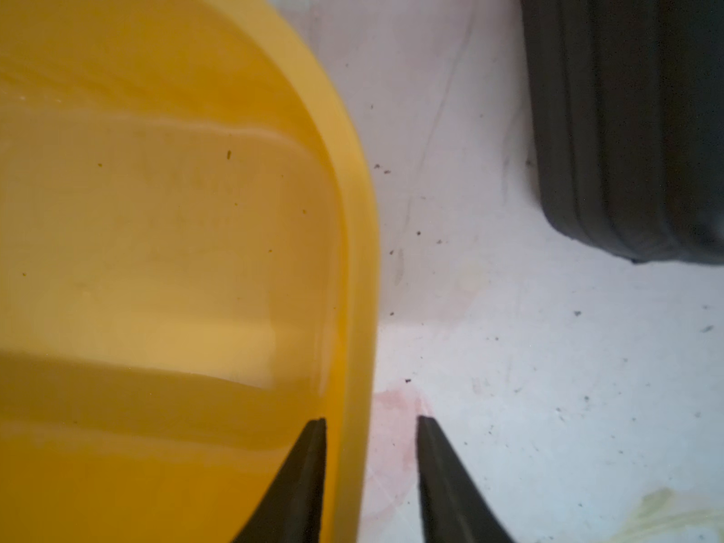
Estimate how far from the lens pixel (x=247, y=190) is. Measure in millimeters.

117 millimeters.

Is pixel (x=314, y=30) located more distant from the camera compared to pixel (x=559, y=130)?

Yes.

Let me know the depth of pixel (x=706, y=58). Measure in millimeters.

48 millimeters.

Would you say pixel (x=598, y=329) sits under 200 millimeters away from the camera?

Yes.

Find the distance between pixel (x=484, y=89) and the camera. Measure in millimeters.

106 millimeters.

